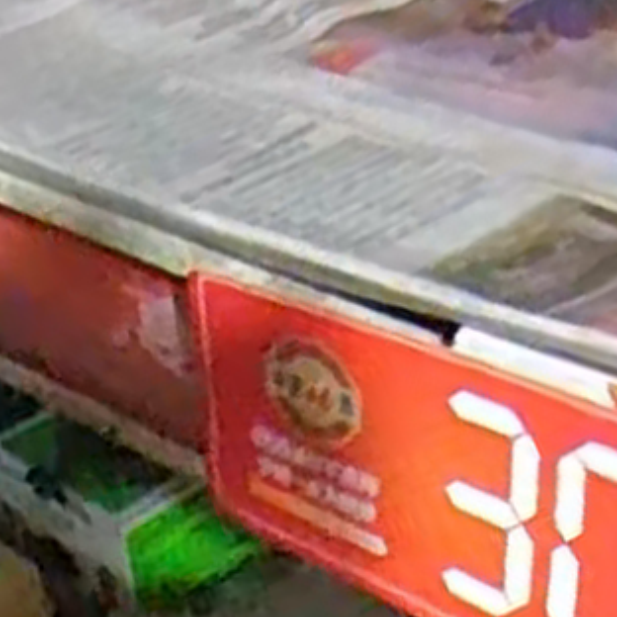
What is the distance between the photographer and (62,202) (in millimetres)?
245

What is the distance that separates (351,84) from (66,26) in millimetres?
84

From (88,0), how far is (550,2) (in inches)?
4.38

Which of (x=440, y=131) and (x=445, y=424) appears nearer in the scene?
(x=445, y=424)

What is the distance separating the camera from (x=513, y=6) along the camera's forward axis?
36.4 cm

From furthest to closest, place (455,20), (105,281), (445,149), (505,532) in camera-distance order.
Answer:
(455,20), (445,149), (105,281), (505,532)

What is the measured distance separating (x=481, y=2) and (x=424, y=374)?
191mm

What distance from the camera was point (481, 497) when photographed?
0.199m

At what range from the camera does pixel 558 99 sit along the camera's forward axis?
1.046 feet

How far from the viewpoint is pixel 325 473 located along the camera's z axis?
0.216 meters

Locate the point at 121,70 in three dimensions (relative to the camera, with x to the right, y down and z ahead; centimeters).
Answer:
(-4.2, -5.3, 35.1)

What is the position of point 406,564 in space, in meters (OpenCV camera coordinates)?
(0.013, 0.034, 0.212)

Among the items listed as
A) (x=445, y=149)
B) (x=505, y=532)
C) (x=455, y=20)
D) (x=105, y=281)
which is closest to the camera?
(x=505, y=532)

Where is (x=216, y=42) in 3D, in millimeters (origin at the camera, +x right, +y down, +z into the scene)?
(-21, -61, 362)

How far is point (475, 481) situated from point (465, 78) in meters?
0.148

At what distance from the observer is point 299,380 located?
21.3 centimetres

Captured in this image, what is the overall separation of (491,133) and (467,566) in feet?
0.392

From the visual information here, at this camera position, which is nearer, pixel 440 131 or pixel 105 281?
pixel 105 281

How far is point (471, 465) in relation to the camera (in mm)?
199

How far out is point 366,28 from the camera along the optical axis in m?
0.360

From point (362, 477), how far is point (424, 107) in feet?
0.398

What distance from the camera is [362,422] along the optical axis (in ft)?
0.685
